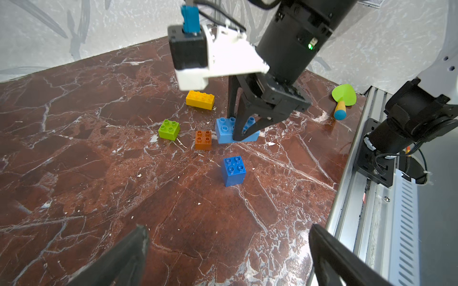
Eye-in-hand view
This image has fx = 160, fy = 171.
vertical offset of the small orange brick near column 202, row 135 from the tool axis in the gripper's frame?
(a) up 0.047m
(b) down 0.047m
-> (b) down 0.047m
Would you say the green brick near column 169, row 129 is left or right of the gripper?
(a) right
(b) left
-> (b) left
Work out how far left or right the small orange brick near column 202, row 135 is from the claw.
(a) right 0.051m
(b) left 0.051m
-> (b) left 0.051m
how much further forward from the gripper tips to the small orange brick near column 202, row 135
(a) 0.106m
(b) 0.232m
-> (b) 0.232m
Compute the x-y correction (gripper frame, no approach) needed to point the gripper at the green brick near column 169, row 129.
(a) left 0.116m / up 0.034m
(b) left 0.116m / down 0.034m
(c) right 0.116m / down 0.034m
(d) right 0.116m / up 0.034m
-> (b) left 0.116m / down 0.034m
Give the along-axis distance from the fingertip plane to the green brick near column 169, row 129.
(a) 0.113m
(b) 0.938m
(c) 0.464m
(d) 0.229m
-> (d) 0.229m
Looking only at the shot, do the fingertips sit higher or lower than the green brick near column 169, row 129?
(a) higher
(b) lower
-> (b) lower
